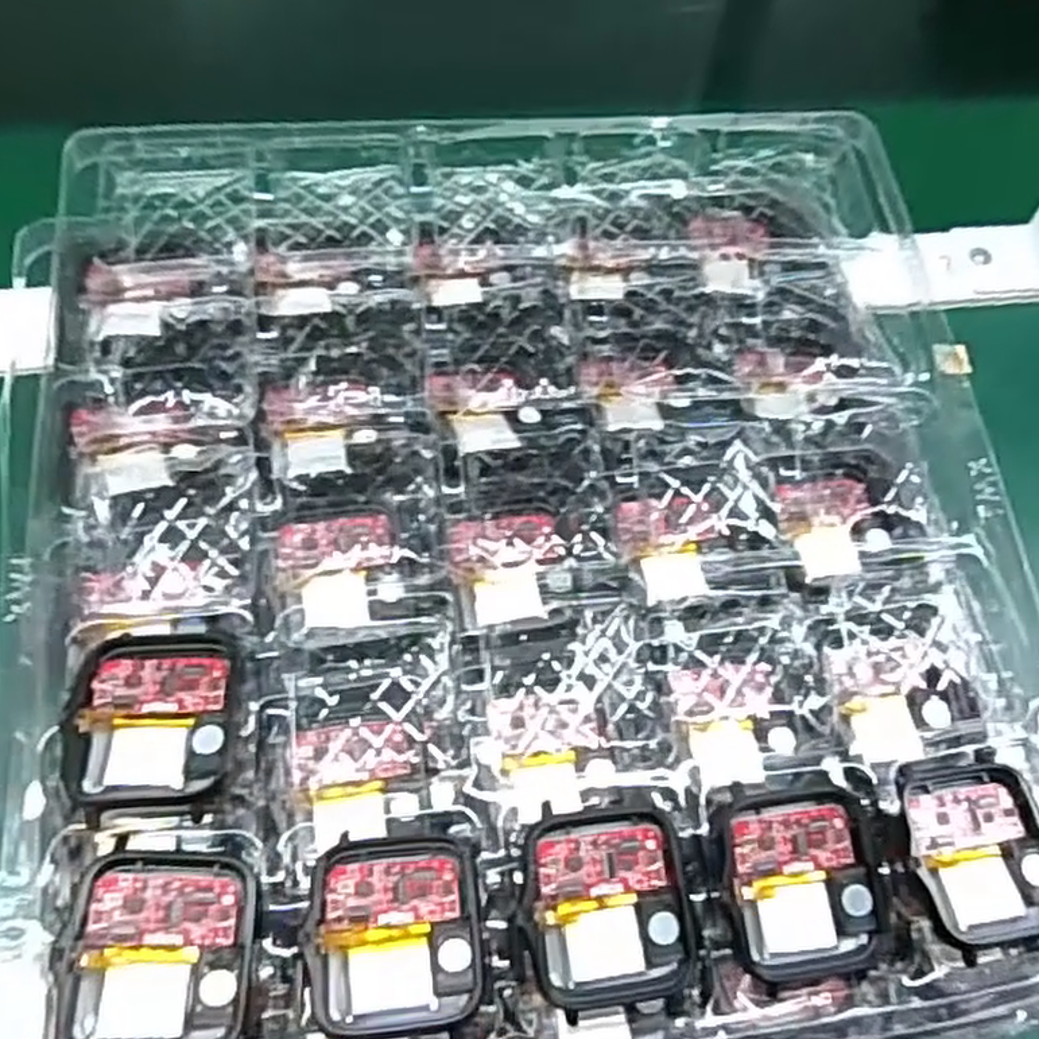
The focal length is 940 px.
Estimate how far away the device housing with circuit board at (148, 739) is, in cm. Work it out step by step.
Edge pixels: (148, 636), (148, 812)
Real size: about 4.2 cm
Size in the image = 812 - 636 = 176 px
Distance from the camera = focal length * real size / size in the image = 940 * 4.2 / 176 = 22.4 cm
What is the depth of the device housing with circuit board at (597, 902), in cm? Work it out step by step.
Edge pixels: (607, 813), (607, 1011)
Real size: about 4.5 cm
Size in the image = 1011 - 813 = 198 px
Distance from the camera = focal length * real size / size in the image = 940 * 4.5 / 198 = 21.4 cm
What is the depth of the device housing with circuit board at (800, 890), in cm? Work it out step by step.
Edge pixels: (775, 795), (814, 984)
Real size: about 4.6 cm
Size in the image = sqrt((814 - 775)^2 + (984 - 795)^2) = 193 px
Distance from the camera = focal length * real size / size in the image = 940 * 4.6 / 193 = 22.4 cm
